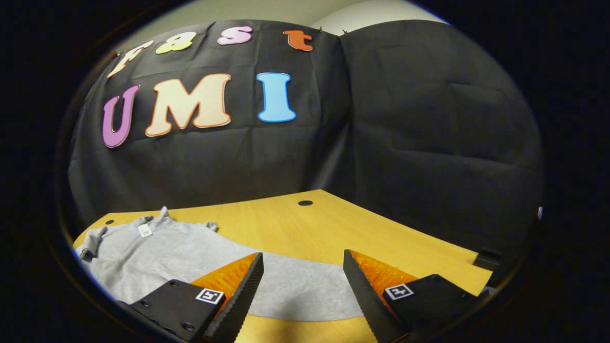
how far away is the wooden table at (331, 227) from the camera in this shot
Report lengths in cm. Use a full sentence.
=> The estimated depth of the wooden table at (331, 227) from the camera is 39.1 cm.
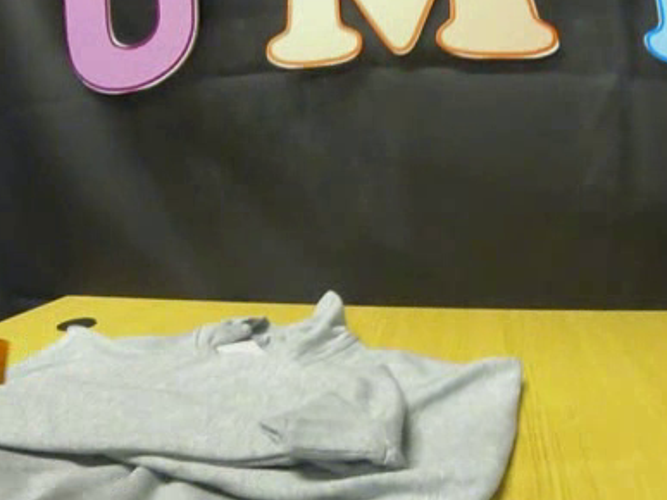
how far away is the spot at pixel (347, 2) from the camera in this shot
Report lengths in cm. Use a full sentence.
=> The estimated depth of the spot at pixel (347, 2) from the camera is 64.0 cm.
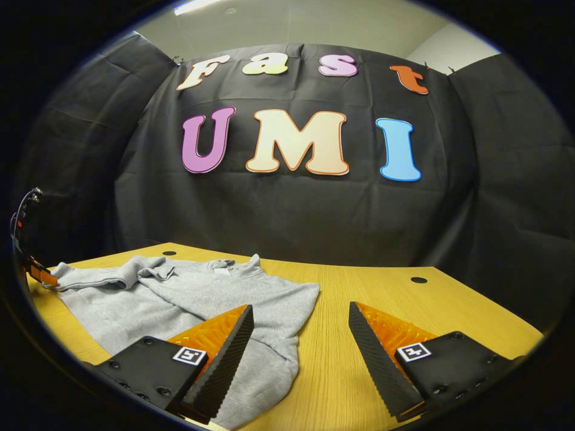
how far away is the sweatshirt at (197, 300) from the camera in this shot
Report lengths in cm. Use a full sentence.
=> The estimated depth of the sweatshirt at (197, 300) from the camera is 29.9 cm.
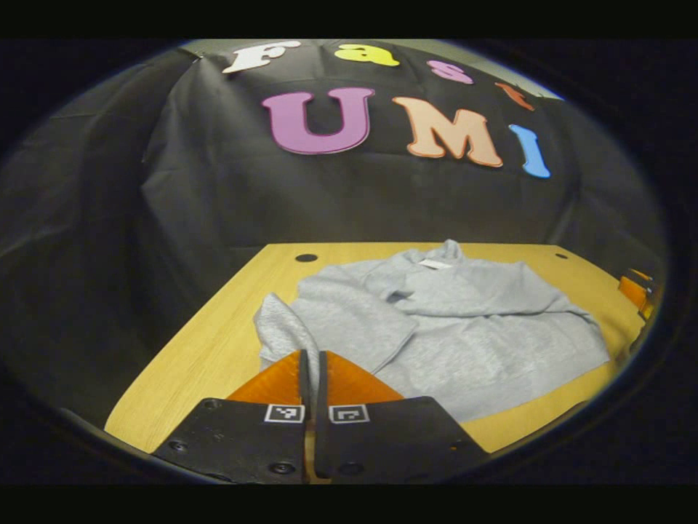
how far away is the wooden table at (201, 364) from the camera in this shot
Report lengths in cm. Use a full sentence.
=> The estimated depth of the wooden table at (201, 364) from the camera is 22.7 cm.
